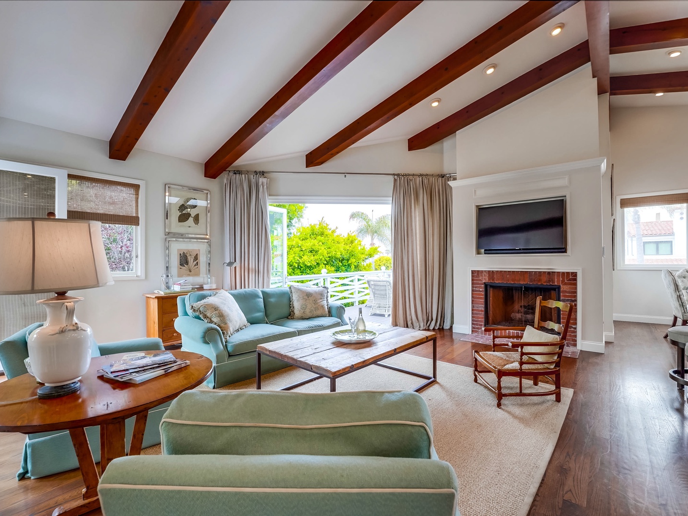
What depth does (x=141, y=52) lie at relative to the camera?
272cm

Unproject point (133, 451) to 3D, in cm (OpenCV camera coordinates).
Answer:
(-87, 80, 142)

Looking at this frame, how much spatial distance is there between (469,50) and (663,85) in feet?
8.69

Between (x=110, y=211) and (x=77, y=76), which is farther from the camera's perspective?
(x=110, y=211)

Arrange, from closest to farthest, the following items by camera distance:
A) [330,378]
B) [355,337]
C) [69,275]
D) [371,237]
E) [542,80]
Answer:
[69,275] → [330,378] → [355,337] → [542,80] → [371,237]

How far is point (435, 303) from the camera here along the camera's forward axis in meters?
5.20

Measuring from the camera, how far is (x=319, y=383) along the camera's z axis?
2.99 metres

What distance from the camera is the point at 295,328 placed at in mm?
3504

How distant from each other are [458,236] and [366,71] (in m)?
2.54

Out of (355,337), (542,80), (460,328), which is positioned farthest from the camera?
(460,328)

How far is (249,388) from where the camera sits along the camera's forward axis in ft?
9.83

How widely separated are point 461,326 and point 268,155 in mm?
3727

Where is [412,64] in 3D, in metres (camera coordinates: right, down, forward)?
(0.71, -1.98, 3.40)

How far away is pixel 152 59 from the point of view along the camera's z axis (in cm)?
279

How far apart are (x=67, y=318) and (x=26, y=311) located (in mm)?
2895

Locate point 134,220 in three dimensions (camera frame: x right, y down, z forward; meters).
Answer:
(-2.52, -0.46, 4.15)

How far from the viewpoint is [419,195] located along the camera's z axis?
5.25 metres

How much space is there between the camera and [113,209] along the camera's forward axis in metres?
4.01

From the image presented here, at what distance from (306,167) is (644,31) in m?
4.14

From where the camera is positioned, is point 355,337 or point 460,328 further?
point 460,328

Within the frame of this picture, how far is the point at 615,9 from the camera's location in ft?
9.19

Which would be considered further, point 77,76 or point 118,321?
point 118,321

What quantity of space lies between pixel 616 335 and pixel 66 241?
232 inches
